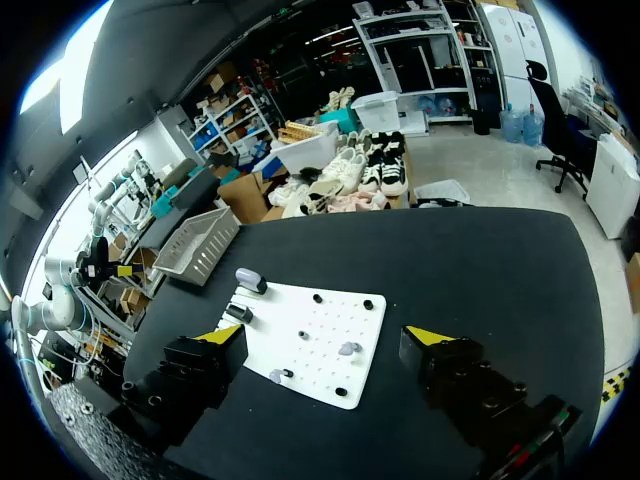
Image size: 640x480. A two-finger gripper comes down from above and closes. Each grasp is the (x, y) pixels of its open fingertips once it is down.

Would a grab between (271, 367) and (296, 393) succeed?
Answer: Yes

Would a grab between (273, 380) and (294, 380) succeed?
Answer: Yes

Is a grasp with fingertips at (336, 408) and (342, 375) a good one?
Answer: Yes

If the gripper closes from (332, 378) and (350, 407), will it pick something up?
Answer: Yes

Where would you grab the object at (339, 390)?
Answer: [[339, 404], [343, 380]]

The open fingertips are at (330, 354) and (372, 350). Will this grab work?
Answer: Yes

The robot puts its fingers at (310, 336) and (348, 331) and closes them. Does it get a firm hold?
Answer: No

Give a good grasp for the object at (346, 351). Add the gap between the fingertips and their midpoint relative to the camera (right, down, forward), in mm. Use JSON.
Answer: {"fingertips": [[340, 365], [362, 340]], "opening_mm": 41, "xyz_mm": [33, 125, 235]}

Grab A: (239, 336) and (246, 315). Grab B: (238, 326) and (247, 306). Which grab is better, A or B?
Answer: B

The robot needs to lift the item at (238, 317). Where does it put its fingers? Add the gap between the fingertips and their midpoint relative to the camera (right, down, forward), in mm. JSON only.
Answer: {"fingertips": [[238, 327], [245, 304]], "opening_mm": 48, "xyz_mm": [-149, 117, 348]}

